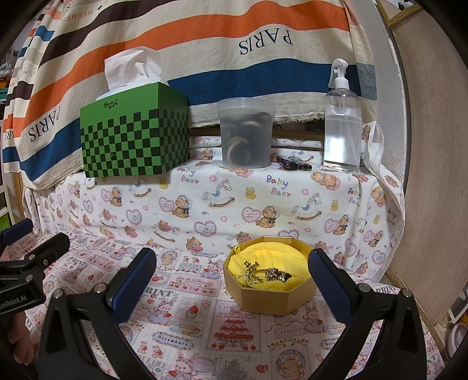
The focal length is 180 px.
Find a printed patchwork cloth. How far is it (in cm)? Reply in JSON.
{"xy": [186, 319], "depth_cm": 16.3}
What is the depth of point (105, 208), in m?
0.285
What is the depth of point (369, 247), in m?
0.262
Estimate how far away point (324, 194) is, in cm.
23.7
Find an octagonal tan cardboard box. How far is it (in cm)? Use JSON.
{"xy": [277, 302], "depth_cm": 16.1}
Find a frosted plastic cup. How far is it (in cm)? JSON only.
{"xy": [246, 119], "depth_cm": 23.7}
